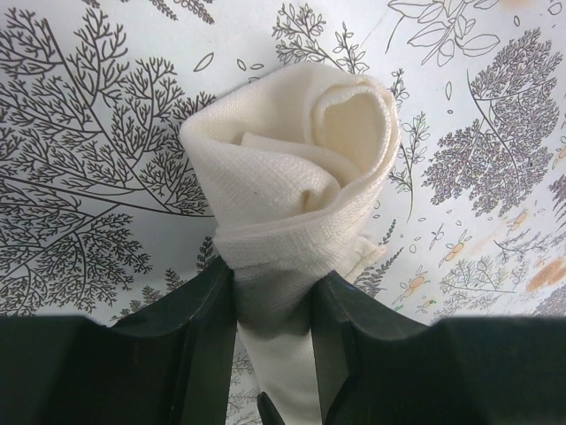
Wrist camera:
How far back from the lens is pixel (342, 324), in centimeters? The camera is 7.4 centimeters from pixel (342, 324).
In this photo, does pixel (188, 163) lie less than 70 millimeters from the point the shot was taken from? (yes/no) No.
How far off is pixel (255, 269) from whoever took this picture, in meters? It's 0.118 meters away.
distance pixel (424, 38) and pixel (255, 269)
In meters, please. That's roughly 0.106 meters.
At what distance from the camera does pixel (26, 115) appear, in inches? Its depth is about 3.6 inches.
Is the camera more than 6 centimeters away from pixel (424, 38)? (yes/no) Yes.
